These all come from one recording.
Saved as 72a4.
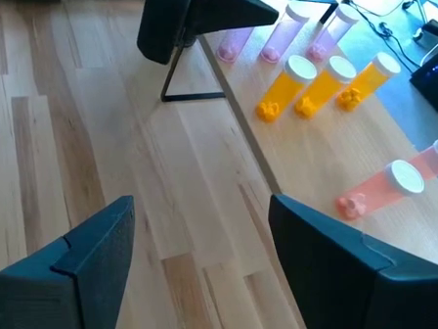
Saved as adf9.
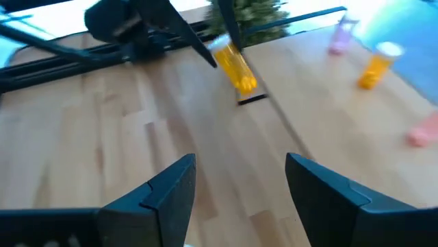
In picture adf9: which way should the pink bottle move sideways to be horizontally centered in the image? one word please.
left
